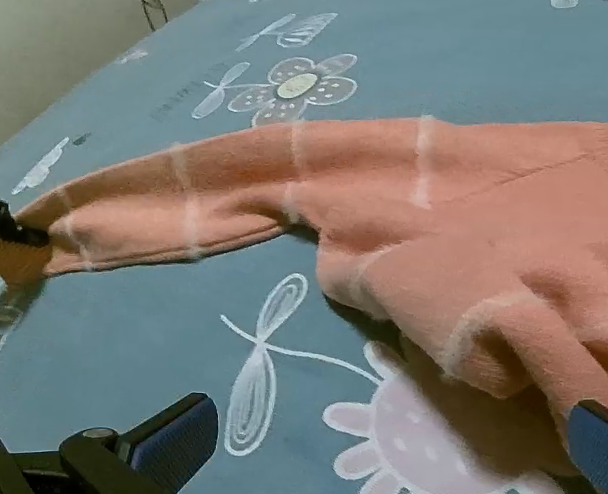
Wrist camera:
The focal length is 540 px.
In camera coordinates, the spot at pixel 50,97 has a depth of 1551 mm.
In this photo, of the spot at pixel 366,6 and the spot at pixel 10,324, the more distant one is the spot at pixel 366,6.
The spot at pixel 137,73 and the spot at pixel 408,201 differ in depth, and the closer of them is the spot at pixel 408,201.
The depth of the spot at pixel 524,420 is 251 mm.
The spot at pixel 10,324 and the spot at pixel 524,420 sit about 492 mm from each other.
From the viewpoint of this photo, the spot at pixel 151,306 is 436 mm away.
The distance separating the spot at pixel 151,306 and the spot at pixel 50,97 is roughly 1403 mm.
